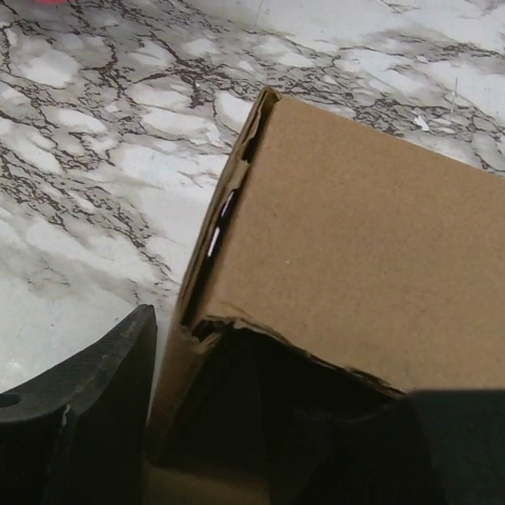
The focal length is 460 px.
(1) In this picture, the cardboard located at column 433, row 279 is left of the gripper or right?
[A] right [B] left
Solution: A
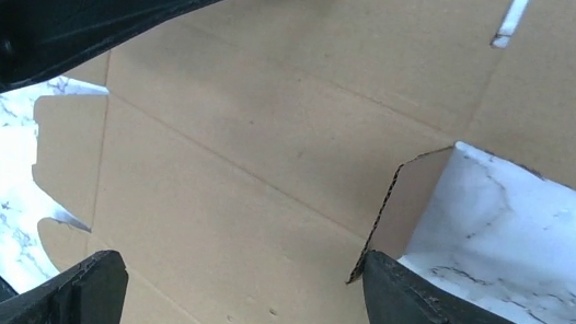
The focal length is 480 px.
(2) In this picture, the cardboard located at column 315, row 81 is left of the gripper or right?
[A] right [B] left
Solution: A
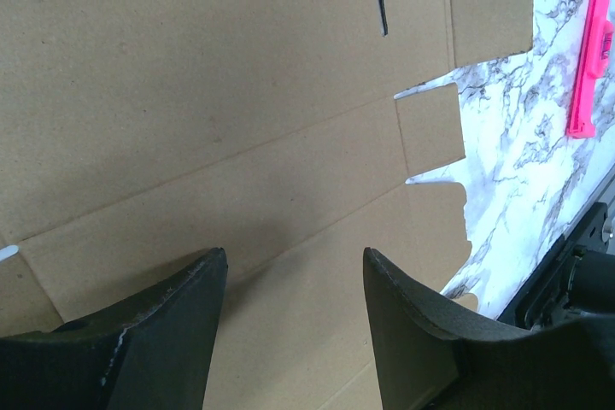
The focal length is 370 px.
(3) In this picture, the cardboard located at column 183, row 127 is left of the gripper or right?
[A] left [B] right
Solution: A
